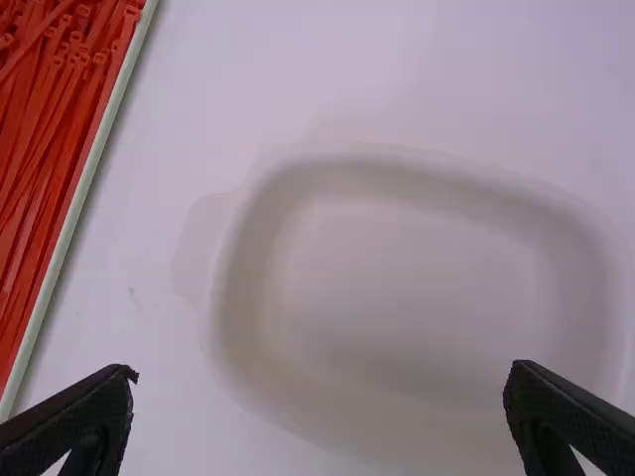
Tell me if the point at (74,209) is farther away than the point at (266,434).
Yes.
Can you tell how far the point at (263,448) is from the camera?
It's 0.222 m away.
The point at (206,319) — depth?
Depth: 0.197 m.
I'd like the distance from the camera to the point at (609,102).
Maybe 0.224 m.
